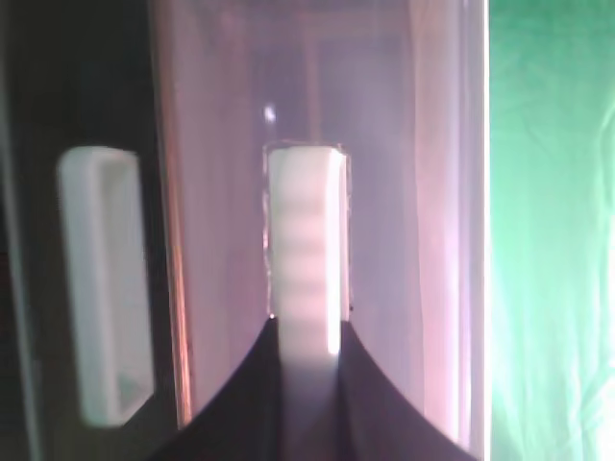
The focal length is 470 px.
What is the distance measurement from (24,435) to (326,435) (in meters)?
0.192

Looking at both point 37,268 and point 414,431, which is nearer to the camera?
point 414,431

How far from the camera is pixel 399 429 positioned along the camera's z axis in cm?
7.1

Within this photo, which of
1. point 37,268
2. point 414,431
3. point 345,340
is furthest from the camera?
point 37,268

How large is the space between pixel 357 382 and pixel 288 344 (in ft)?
0.060

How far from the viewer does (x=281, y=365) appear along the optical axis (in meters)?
0.095

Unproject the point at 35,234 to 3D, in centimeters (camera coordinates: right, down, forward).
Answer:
(-12.1, 1.0, 20.9)

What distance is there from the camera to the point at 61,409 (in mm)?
217

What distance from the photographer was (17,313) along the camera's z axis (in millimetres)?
210

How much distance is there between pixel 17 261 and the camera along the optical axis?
20.7 cm

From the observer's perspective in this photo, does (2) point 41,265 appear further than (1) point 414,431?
Yes

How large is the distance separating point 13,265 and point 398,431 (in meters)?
0.198

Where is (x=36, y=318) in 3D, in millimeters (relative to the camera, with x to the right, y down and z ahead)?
(-121, 46, 210)

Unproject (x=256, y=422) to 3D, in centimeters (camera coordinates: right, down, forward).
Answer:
(-0.8, 3.2, 7.3)

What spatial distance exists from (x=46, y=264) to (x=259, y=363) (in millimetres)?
163

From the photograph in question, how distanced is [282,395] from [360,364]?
0.055ft

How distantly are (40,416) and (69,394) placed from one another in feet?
0.046

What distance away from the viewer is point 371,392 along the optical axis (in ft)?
0.270

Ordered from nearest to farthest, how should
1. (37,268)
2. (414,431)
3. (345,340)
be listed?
(414,431), (345,340), (37,268)

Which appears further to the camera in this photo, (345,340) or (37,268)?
(37,268)

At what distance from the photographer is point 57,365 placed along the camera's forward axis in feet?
0.708

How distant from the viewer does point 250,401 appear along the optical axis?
0.079m

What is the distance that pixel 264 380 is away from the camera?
3.37 inches
